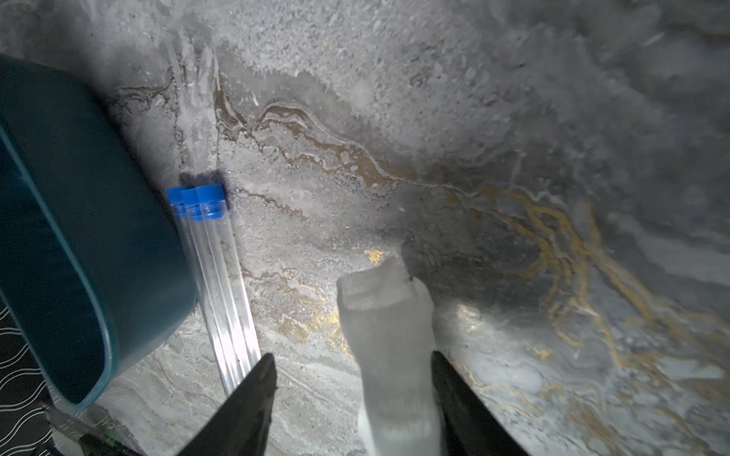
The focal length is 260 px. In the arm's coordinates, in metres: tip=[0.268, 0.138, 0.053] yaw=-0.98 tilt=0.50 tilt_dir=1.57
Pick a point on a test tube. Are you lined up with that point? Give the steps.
Test tube: at (211, 198)
Where the gripper would land: (391, 308)
Offset right in the image ≈ -0.117 m
Offset up in the image ≈ 0.050 m
Image right, in the arm's axes = (cos(yaw), sin(yaw)) = (cos(-0.98), sin(-0.98)) = (0.557, -0.830)
Image up, in the arm's axes = (-sin(yaw), cos(yaw)) = (0.830, 0.557)
Move = offset right · image right + offset up · image up = -0.117 · (0.557, -0.830) + 0.050 · (0.830, 0.557) = (-0.024, 0.125) m
Target = tip + move = (0.268, 0.138) + (-0.024, 0.125) = (0.244, 0.263) m
Distance to move = √((-0.024)² + 0.125²) = 0.127 m
Lined up (within 0.02 m)? 0.127 ≥ 0.02, so no
